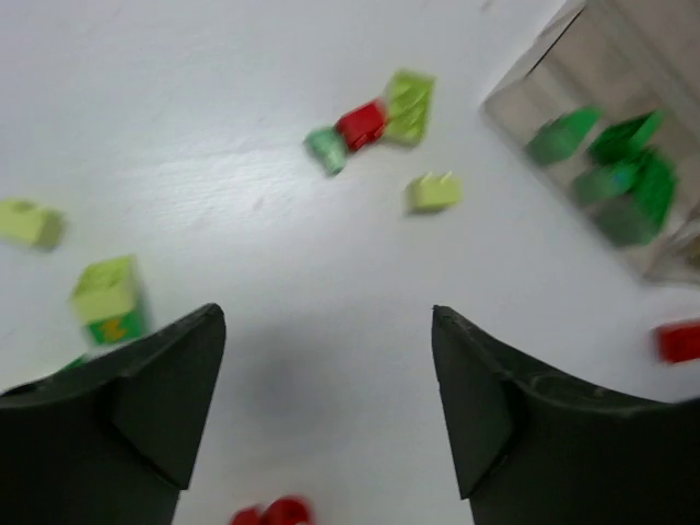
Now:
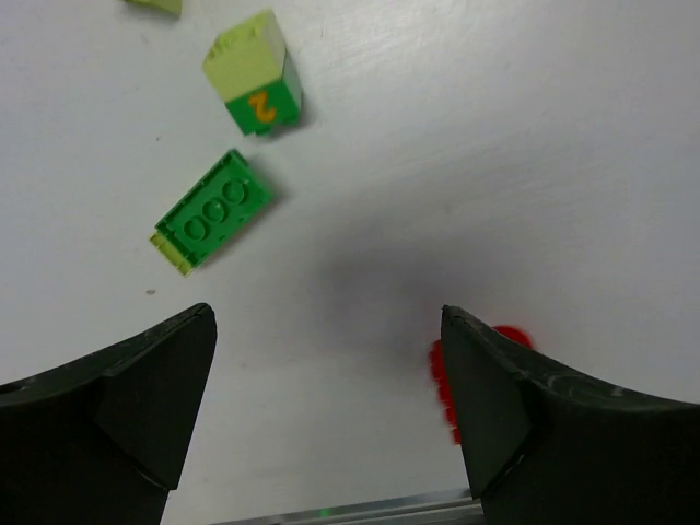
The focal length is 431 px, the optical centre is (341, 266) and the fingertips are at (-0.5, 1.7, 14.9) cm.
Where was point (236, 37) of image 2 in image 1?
[103, 275]
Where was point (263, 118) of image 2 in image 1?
[115, 334]
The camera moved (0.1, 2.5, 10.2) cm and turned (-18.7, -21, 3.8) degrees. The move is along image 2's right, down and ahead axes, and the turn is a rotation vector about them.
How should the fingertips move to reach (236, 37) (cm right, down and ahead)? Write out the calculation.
In image 1: (103, 275)
Lens distortion: small
Without the rotation = (103, 275) rotated by (18.7, 21, -3.8) degrees = (273, 146)
Disparity in y = 146 - 37 = 109 px
Pixels from centre = 146 - 266 = -120 px
Depth = (focal length * move down - pixels from centre * move ahead) / disparity = (431 * 2.5 - (-120) * 10.2) / 109 = (1077.5 - (-1224)) / 109 = 2301.5 / 109 = 21.1 cm
Right of the camera = (x - centre x) * depth / focal length = (236 - 341) * 21.1 / 431 = -5.1 cm
Down from the camera = (y - centre y) * depth / focal length = (37 - 266) * 21.1 / 431 = -11.2 cm
From the fingertips = (right, down, depth) - fingertips = (-5.1, -11.2, 21.1) - (-0.5, 1.7, 14.9) = (-4.6, -12.9, 6.2) cm
Between the fingers? no
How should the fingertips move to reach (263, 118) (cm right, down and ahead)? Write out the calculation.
In image 1: (115, 334)
Lens distortion: small
Without the rotation = (115, 334) rotated by (18.7, 21, -3.8) degrees = (292, 199)
Disparity in y = 199 - 118 = 81 px
Pixels from centre = 199 - 266 = -67 px
Depth = (focal length * move down - pixels from centre * move ahead) / disparity = (431 * 2.5 - (-67) * 10.2) / 81 = (1077.5 - (-683.4)) / 81 = 1760.9 / 81 = 21.7 cm
Right of the camera = (x - centre x) * depth / focal length = (263 - 341) * 21.7 / 431 = -3.9 cm
Down from the camera = (y - centre y) * depth / focal length = (118 - 266) * 21.7 / 431 = -7.5 cm
From the fingertips = (right, down, depth) - fingertips = (-3.9, -7.5, 21.7) - (-0.5, 1.7, 14.9) = (-3.4, -9.2, 6.8) cm
Between the fingers? no
